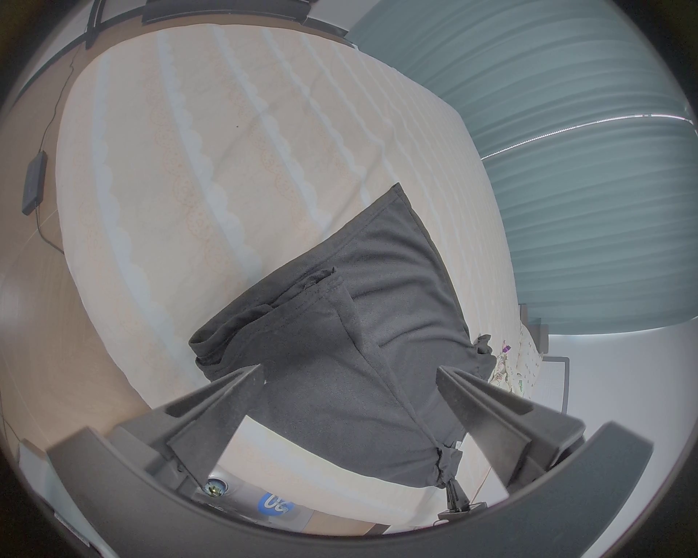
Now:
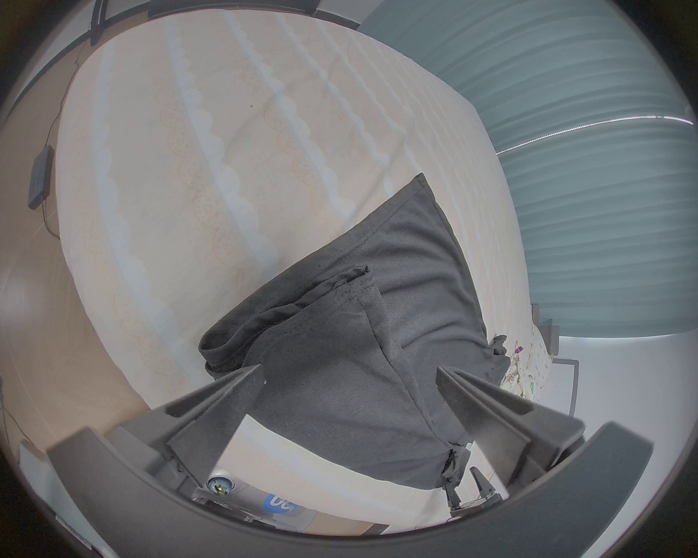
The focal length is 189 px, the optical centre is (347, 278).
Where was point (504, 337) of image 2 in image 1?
[488, 336]
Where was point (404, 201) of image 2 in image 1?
[380, 210]
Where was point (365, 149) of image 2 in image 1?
[343, 162]
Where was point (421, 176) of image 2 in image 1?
[397, 185]
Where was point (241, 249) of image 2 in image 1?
[229, 258]
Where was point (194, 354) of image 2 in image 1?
[187, 350]
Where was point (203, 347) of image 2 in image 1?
[192, 341]
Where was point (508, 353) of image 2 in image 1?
[494, 352]
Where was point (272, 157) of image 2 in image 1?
[256, 174]
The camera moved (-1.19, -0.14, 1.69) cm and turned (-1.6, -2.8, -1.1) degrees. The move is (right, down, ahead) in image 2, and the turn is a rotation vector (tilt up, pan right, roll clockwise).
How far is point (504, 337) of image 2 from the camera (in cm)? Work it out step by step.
Match in image 1: (488, 336)
Lens distortion: too large to triangulate
Depth by eye ≈ 38.9 cm
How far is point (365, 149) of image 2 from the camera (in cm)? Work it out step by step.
Match in image 1: (343, 162)
Lens distortion: too large to triangulate
Depth by eye ≈ 17.9 cm
